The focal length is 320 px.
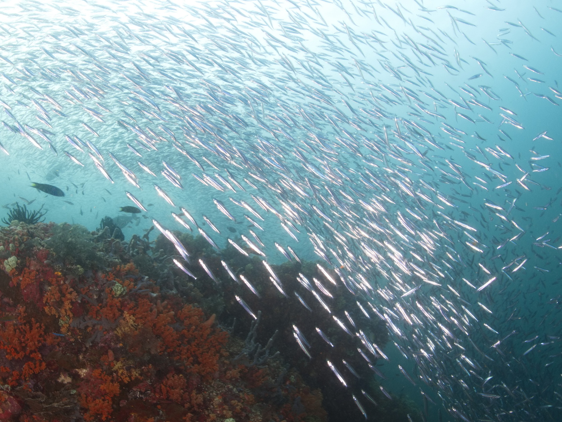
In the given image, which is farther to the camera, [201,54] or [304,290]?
[201,54]

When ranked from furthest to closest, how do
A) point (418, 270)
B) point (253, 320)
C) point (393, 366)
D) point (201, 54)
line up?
1. point (393, 366)
2. point (201, 54)
3. point (418, 270)
4. point (253, 320)

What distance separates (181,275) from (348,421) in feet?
17.8

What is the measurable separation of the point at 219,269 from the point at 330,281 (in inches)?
118

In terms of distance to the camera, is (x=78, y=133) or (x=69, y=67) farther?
(x=78, y=133)

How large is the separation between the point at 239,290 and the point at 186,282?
1843 millimetres

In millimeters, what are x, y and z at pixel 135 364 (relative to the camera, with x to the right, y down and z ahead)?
(-1882, 1972, 3833)

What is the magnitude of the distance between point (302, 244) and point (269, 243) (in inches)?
287

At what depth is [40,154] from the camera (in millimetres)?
38245

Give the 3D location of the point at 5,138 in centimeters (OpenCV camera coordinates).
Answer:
(-3693, -964, 3969)

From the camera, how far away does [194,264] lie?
7475 millimetres

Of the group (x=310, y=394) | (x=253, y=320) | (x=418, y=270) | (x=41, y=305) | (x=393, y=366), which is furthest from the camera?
(x=393, y=366)

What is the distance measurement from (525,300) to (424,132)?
32.9ft

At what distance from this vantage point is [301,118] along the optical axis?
56.9 feet

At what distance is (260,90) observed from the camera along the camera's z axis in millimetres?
12948

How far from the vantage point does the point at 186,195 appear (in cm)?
3791

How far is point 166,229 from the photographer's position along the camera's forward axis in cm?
554

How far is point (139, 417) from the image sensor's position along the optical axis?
353cm

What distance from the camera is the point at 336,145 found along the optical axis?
1444cm

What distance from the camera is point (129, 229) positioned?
44.6 m

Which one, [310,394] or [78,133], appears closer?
[310,394]

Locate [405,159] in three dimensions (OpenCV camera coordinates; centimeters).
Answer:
(487, -204, 1327)

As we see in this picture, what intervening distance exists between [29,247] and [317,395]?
524cm
